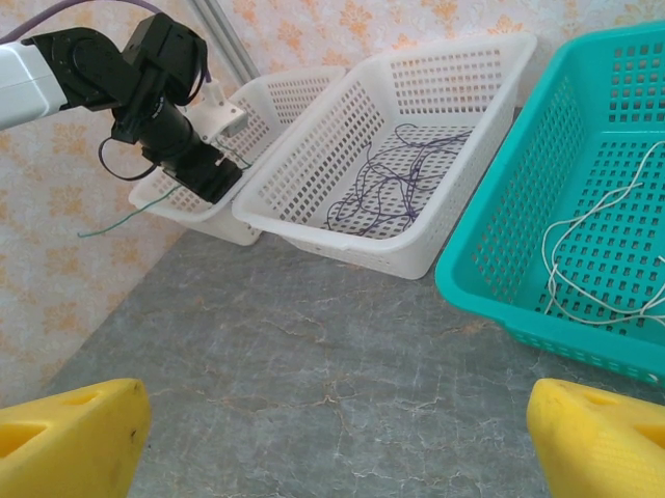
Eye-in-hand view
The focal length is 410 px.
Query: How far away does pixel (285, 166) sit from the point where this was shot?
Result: approx. 53.4 centimetres
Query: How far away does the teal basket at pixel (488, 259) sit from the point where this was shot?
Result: approx. 32.9 centimetres
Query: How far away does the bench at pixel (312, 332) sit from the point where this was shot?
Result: approx. 44.9 centimetres
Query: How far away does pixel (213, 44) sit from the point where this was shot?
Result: approx. 75.3 centimetres
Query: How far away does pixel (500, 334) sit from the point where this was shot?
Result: approx. 35.7 centimetres
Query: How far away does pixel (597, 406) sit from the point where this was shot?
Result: approx. 7.6 centimetres
